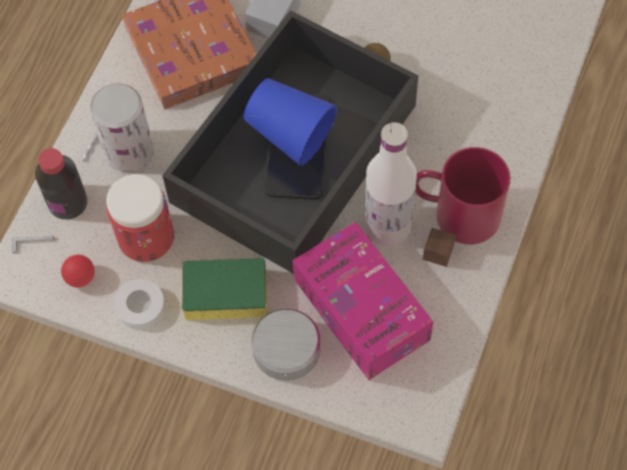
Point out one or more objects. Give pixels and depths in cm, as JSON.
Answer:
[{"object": "jar", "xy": [140, 217], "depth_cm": 158.9}, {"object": "box", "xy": [362, 301], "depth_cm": 158.9}]

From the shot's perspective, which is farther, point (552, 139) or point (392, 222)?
point (552, 139)

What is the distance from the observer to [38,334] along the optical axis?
266.4 cm

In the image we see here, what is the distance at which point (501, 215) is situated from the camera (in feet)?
5.447

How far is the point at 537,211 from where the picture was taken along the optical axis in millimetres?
2769

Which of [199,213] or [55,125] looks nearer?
[199,213]

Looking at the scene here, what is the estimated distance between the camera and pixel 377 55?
1731 millimetres

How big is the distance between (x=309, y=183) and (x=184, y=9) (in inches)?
12.54

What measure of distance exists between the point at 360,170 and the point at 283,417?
99.6 cm

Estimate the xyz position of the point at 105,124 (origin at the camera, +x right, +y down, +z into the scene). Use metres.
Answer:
(-0.260, -0.138, 1.639)

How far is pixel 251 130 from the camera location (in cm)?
176.7

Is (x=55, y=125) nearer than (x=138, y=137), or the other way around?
(x=138, y=137)

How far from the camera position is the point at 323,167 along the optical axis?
173.1 cm

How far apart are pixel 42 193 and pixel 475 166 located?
21.76 inches

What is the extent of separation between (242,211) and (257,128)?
4.29 inches

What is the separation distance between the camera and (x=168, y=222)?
5.398ft

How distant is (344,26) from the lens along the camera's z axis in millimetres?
1843

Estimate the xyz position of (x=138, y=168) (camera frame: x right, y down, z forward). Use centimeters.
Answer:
(-23.2, -8.8, 173.9)
